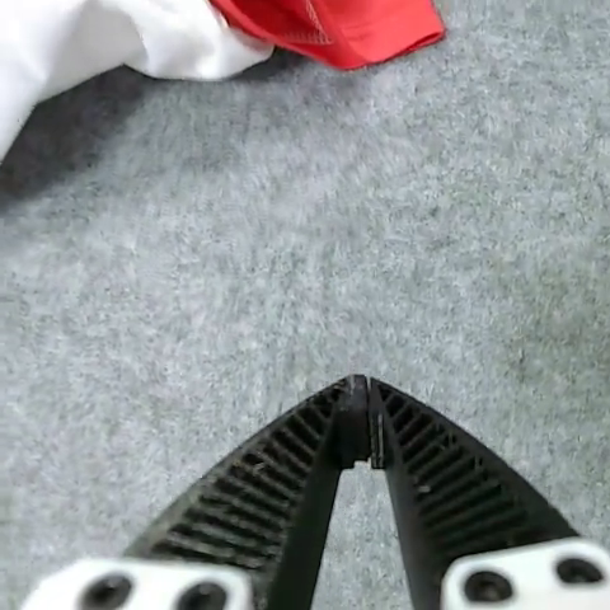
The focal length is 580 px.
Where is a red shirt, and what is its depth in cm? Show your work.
Pixel: (336, 22)
Opposite edges: (248, 34), (444, 34)
Size in the image = 444 - 248 = 196 px
True size: about 7.9 cm
Distance = focal length * true size / size in the image = 580 * 7.9 / 196 = 23.4 cm
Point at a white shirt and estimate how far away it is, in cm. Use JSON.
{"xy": [87, 38], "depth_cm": 21.2}
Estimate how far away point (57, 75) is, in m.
0.217
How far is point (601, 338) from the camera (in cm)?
22.0
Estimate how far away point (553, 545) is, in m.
0.079
